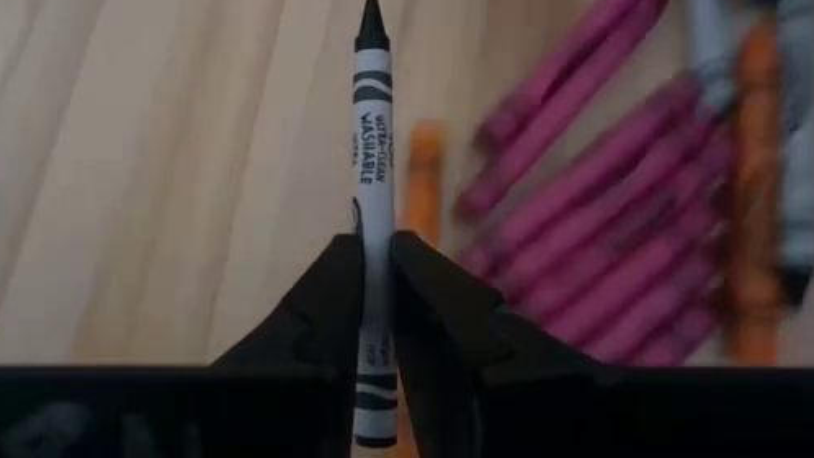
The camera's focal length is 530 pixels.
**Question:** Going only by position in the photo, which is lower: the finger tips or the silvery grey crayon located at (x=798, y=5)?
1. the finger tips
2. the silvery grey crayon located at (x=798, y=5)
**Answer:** 1

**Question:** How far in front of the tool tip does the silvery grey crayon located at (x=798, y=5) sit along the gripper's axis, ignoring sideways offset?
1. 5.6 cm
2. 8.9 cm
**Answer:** 1

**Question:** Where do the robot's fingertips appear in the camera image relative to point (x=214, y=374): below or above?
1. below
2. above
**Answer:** 2

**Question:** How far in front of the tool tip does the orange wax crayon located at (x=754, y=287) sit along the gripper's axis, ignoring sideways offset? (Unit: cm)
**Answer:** 1.2 cm.

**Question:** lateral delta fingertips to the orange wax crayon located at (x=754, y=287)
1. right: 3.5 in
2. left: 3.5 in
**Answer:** 1

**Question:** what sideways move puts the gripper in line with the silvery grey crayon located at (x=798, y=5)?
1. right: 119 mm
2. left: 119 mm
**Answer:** 1

